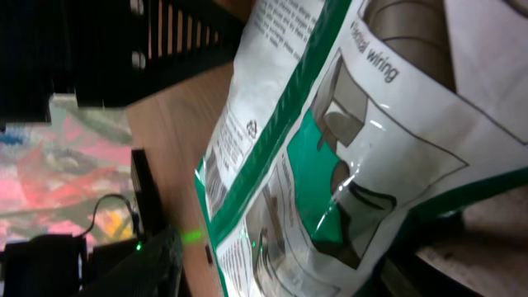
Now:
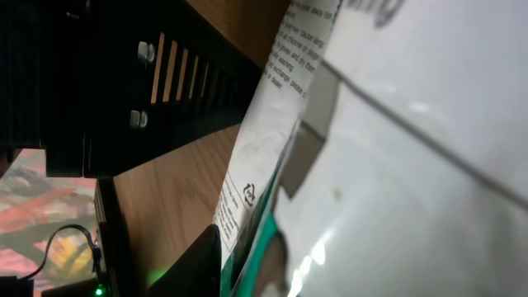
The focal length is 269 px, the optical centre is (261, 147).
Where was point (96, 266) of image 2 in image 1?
[135, 228]
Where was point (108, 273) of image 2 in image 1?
[145, 233]
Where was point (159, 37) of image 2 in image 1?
out of view
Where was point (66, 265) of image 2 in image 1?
[115, 235]
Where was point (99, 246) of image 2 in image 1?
[137, 211]
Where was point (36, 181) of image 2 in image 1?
[83, 160]
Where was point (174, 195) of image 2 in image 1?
[193, 158]
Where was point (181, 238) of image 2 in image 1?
hidden
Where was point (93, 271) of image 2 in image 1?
[134, 232]
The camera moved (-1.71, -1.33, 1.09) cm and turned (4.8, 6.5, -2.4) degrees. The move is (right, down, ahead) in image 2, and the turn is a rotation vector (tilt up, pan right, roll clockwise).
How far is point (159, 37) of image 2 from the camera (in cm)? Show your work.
Match in image 1: out of view, so can't triangulate
Depth ≈ 7.8 cm
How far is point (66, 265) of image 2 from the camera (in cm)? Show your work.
Match in image 1: (115, 235)
Lens distortion: small
With the camera's turn undone = (115, 235) rotated by (-4.8, -6.5, 2.4) degrees = (62, 261)
Disparity in x = 62 - 66 = -4 px, too small to triangulate
Depth ≈ 103.0 cm
